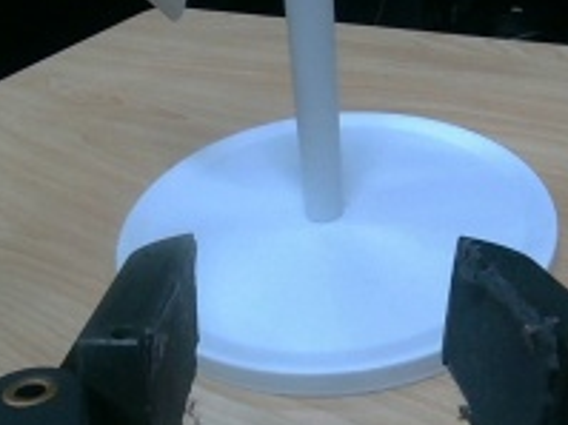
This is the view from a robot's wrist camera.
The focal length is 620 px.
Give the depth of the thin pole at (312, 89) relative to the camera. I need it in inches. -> 10.4 inches, roughly.
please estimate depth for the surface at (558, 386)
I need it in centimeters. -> 7.1 centimeters or so.
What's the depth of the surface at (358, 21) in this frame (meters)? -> Somewhere near 1.667 meters.
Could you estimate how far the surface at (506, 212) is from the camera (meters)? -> 0.292 meters, roughly.
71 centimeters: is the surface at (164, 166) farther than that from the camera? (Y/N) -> N.
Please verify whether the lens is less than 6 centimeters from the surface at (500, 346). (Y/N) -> N.
